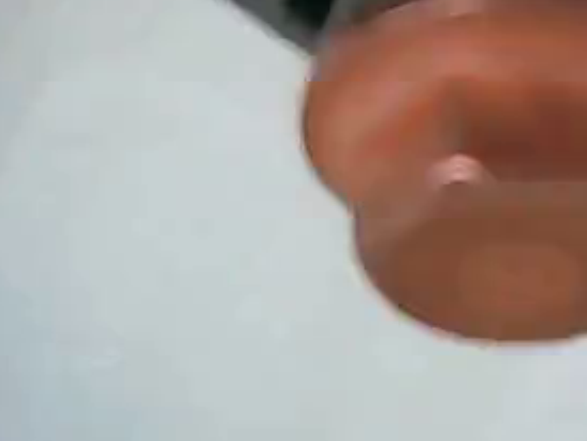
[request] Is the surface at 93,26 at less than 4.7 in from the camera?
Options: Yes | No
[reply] No
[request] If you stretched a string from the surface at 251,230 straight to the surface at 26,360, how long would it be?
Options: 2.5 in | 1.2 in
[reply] 2.5 in
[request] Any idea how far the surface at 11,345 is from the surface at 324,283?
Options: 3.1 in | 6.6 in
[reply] 3.1 in
